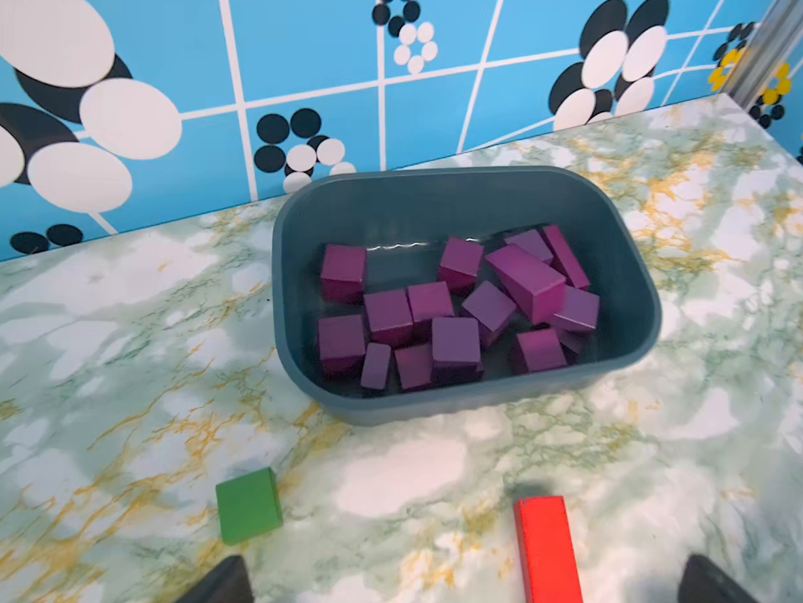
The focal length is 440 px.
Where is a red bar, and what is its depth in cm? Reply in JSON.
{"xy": [550, 570], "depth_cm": 25.4}
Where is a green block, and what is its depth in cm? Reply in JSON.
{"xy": [249, 515], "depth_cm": 24.3}
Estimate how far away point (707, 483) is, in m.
0.309
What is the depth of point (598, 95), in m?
0.500
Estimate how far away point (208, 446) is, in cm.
27.0
